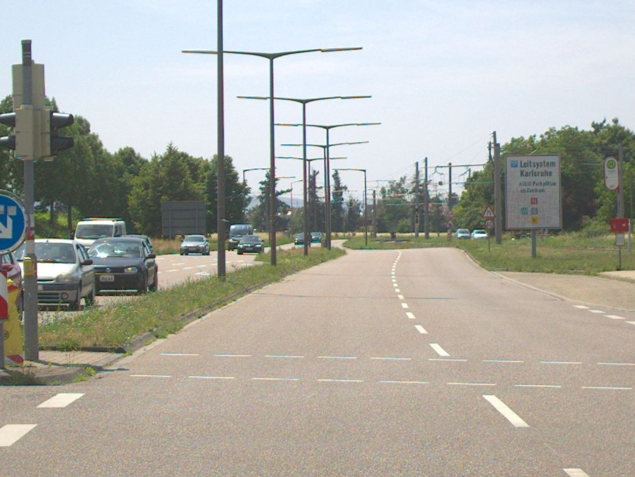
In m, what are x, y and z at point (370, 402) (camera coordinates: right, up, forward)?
(0.47, -1.46, 17.64)

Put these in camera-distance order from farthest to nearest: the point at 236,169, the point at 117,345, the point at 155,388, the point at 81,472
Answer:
the point at 236,169
the point at 117,345
the point at 155,388
the point at 81,472

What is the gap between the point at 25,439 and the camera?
14359mm

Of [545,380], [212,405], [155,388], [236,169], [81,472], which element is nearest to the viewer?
[81,472]

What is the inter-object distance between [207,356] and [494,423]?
8813 mm

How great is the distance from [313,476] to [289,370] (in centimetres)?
963

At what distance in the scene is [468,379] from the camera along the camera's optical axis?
20.7 m

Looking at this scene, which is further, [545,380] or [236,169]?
[236,169]

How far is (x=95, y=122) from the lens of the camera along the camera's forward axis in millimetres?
20604

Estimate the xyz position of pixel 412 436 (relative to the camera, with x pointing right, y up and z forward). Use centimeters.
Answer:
(71, -147, 1472)

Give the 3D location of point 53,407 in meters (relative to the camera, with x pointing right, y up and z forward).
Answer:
(-2.27, -1.44, 16.98)

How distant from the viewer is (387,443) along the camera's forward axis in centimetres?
1423

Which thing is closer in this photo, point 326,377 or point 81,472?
point 81,472

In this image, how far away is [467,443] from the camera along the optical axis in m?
14.2

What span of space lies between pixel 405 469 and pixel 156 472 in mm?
1586

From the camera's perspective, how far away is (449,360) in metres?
23.8

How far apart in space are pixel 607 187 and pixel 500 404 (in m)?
57.3

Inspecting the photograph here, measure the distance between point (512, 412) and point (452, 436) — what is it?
224 cm

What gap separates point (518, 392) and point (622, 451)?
519 centimetres

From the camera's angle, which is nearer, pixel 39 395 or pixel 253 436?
pixel 253 436

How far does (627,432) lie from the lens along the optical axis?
15.3 meters

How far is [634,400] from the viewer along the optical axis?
1825cm

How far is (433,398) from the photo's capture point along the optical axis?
59.2 ft
